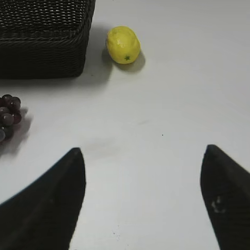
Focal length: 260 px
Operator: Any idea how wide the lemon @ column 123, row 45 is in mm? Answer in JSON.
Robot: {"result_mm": 61}
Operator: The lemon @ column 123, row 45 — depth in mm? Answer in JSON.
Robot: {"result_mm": 473}
